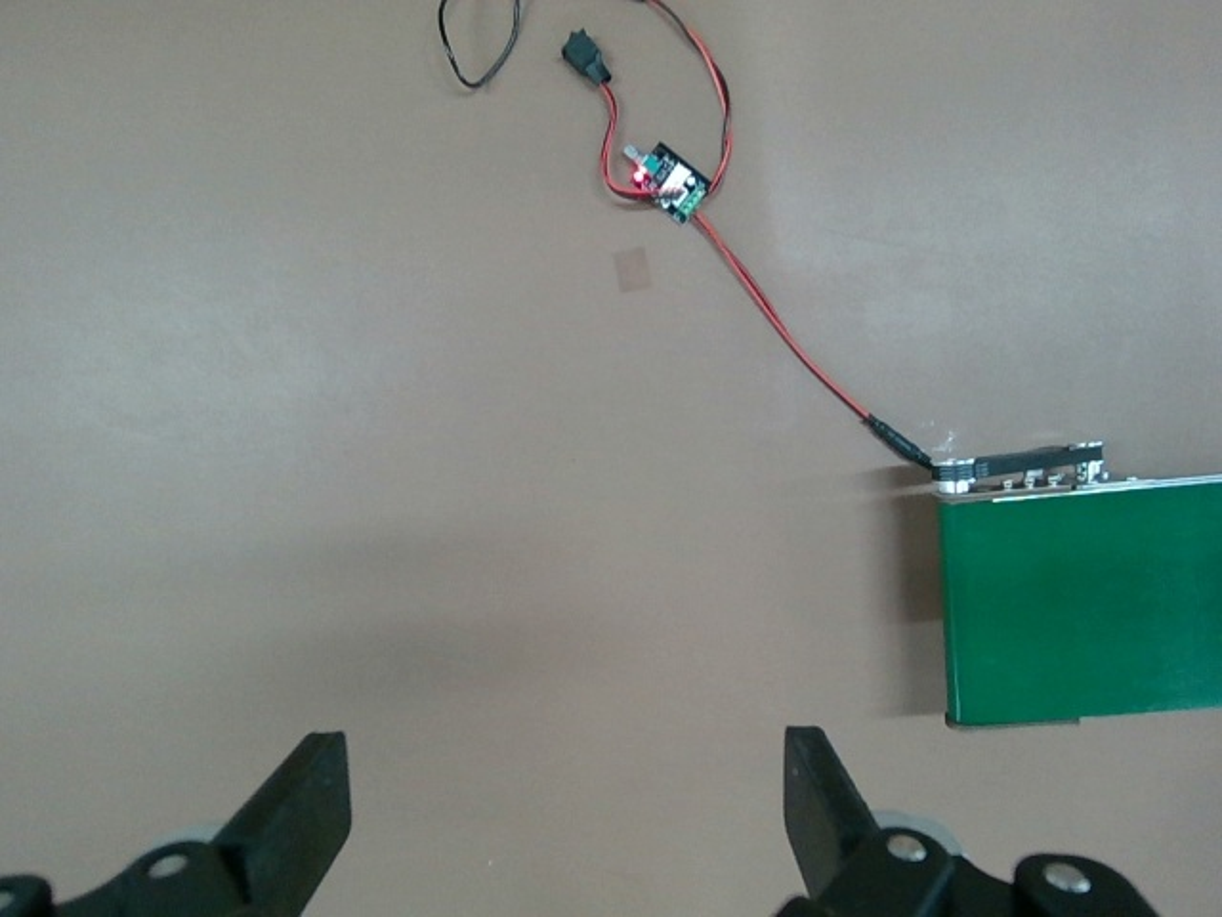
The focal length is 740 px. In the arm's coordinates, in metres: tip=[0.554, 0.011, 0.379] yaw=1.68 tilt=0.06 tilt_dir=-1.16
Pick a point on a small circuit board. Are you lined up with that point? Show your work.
Small circuit board: pixel (663, 170)
Spot straight below the gripper: (633, 495)
Offset right in the image: about 0.025 m
Offset up in the image: about 0.231 m
Image right, in the arm's axes = (cos(yaw), sin(yaw)) = (cos(1.68), sin(1.68)) = (-0.109, 0.994)
Image up, in the arm's axes = (-sin(yaw), cos(yaw)) = (-0.994, -0.109)
Move = offset right * image right + offset up * image up = 0.025 * (-0.109, 0.994) + 0.231 * (-0.994, -0.109) = (-0.232, 0.000) m
Goal = tip + move = (0.554, 0.011) + (-0.232, 0.000) = (0.322, 0.011) m
Distance to move = sqrt((-0.232)^2 + 0.000^2) = 0.232 m
Lined up (within 0.02 m)? 0.232 >= 0.02, so no
